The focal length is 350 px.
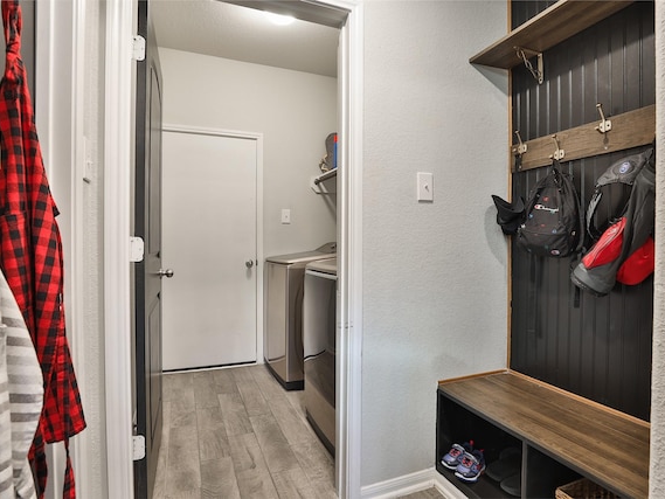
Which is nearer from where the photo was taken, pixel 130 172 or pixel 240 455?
pixel 130 172

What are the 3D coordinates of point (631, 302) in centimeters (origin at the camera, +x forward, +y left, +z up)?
(131, -106, -19)

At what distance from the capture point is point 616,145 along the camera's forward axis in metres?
1.34

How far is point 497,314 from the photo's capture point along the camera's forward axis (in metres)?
1.77

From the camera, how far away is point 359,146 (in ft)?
4.78

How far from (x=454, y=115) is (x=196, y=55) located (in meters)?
2.29

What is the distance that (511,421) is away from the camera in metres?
1.31

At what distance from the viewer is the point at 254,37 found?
2659 mm

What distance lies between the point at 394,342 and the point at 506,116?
1.23 metres

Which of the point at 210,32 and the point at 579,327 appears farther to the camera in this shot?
the point at 210,32

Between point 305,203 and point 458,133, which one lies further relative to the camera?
point 305,203

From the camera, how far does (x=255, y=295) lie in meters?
3.09

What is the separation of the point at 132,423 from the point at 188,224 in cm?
187

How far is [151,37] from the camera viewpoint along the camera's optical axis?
142 cm

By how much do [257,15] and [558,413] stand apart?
9.14ft

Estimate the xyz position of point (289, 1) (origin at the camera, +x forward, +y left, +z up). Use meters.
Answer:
(1.35, 0.17, 0.96)

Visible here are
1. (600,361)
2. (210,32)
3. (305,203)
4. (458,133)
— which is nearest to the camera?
(600,361)

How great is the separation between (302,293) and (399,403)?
1187 mm

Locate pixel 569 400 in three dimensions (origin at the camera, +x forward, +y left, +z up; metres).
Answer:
(1.49, -0.96, -0.61)

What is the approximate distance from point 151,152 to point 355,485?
5.47 ft

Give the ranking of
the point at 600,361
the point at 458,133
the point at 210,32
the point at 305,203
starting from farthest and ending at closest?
1. the point at 305,203
2. the point at 210,32
3. the point at 458,133
4. the point at 600,361

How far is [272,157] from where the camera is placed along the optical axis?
3139mm

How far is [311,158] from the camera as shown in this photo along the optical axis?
3275 mm
